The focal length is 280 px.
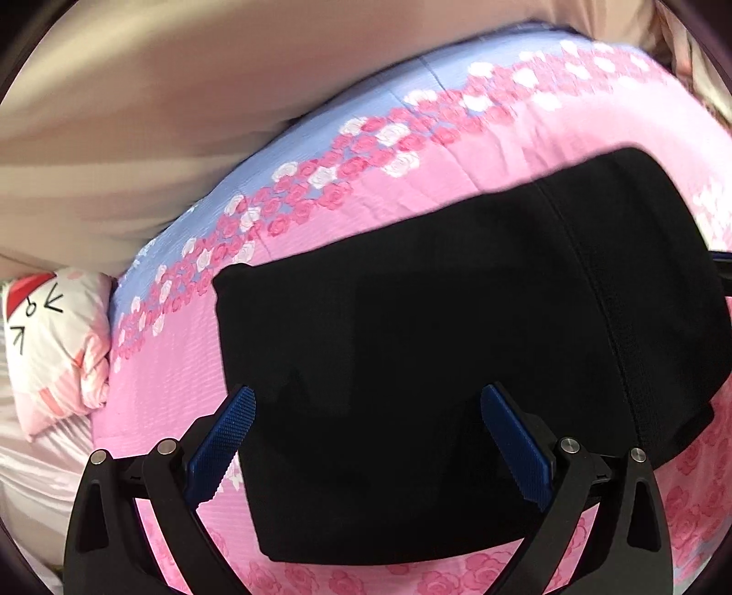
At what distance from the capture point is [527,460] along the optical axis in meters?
0.065

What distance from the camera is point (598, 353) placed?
112 mm

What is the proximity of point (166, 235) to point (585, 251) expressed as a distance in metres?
0.602

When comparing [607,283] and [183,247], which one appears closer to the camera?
[607,283]

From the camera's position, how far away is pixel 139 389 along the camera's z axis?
1.031 ft

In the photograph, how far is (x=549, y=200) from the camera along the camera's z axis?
0.149m

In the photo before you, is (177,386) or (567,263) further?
(177,386)

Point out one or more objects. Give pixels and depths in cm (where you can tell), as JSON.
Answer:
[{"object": "black pants", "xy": [435, 329]}, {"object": "pink rose-print bedspread", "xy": [412, 151], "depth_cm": 24.7}]

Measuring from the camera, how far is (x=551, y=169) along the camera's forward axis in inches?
7.07

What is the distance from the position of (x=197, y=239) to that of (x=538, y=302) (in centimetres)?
43.1

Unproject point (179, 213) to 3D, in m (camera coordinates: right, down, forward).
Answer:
(-0.352, -0.175, 0.420)

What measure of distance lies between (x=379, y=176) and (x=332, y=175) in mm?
59

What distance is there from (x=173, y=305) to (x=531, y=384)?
0.418 meters

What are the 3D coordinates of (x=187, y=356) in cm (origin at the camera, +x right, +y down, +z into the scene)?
(-21.1, 5.7, 27.9)

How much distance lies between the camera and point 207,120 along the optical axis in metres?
0.259

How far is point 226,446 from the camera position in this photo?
7.6cm

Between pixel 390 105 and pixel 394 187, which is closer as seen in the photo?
pixel 394 187

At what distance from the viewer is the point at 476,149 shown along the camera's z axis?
217 mm
